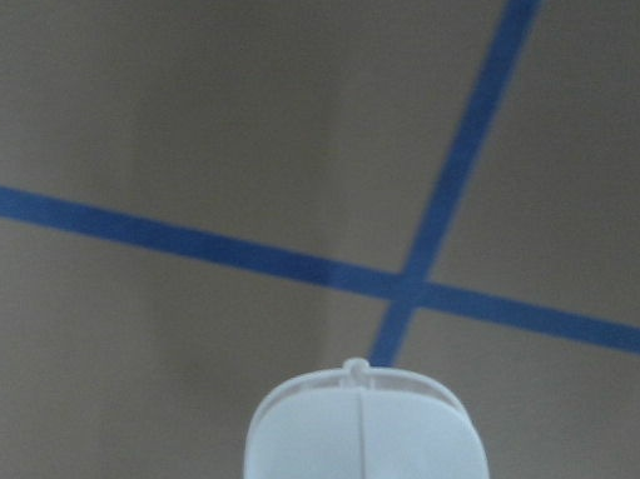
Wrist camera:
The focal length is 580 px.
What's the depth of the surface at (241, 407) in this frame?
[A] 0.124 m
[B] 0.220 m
B
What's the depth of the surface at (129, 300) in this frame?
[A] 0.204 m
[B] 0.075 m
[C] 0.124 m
A
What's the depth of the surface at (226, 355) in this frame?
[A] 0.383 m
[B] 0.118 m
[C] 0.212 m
C
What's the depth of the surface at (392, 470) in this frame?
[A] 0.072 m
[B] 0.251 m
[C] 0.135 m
C
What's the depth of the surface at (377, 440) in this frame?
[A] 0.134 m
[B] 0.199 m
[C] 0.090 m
A
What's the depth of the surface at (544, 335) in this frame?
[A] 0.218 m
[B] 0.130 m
A
